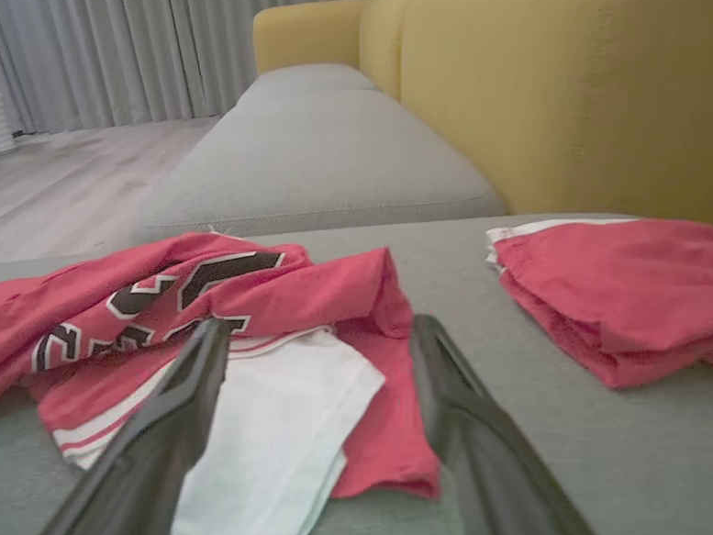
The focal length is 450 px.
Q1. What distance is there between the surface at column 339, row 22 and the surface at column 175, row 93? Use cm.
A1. 152 centimetres

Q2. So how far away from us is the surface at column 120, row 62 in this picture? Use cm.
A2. 323 centimetres

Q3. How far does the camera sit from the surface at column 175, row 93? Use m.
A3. 3.36 metres

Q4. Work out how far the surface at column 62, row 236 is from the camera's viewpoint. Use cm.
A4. 147 centimetres

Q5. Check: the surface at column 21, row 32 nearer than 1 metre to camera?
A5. nope

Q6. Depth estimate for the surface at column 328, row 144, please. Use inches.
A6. 32 inches

